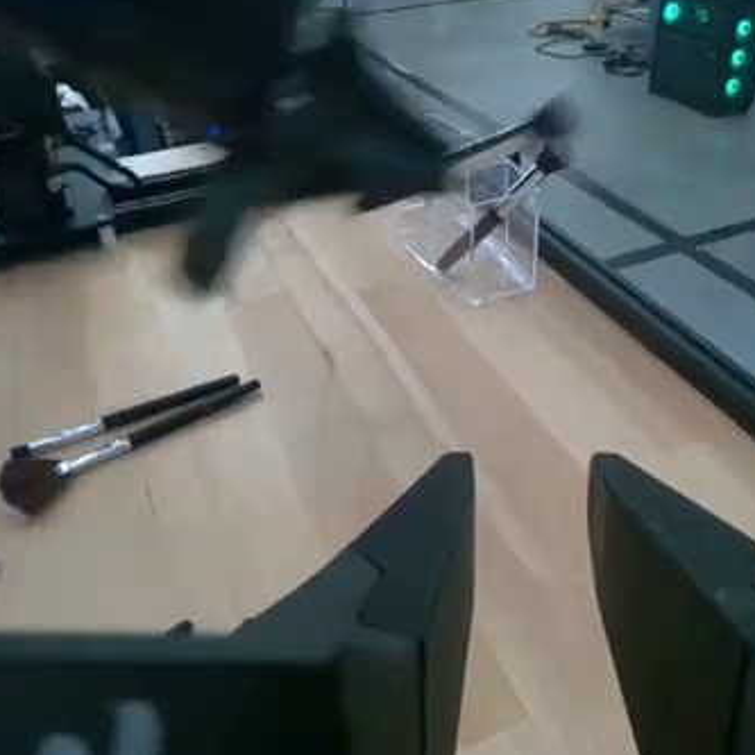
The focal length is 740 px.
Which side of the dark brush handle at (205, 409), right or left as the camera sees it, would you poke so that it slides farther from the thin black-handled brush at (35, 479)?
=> left
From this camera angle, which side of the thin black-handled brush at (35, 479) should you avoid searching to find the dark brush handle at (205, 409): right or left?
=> left
